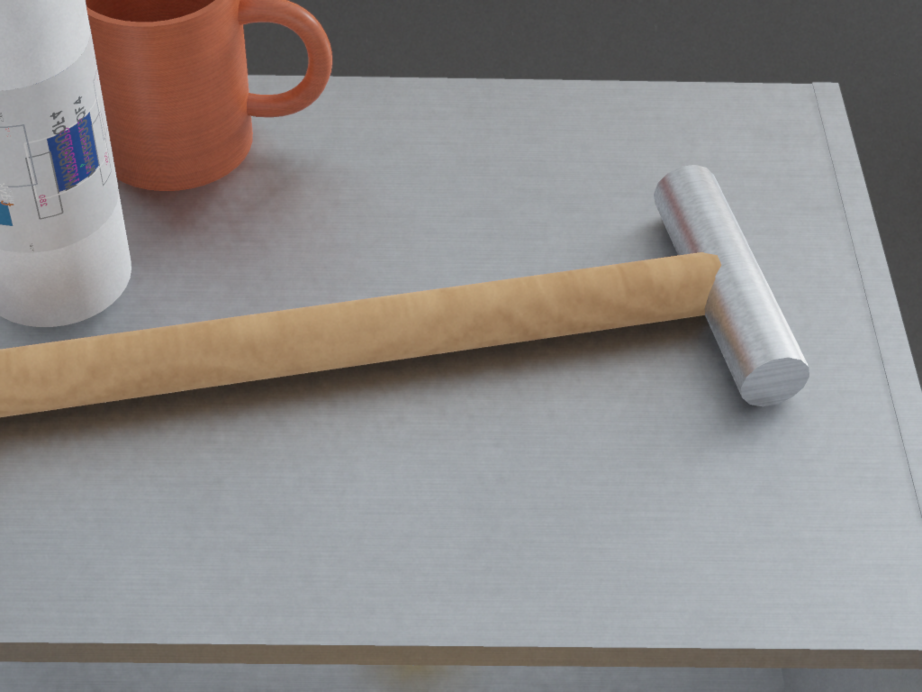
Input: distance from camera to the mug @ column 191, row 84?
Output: 64.3 cm
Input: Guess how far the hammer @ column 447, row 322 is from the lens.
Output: 60.0 cm
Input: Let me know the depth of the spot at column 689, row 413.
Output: 60.1 cm
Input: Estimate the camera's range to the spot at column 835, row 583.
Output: 54.9 cm
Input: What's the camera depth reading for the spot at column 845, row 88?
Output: 251.1 cm
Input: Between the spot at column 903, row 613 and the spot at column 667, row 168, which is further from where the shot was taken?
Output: the spot at column 667, row 168
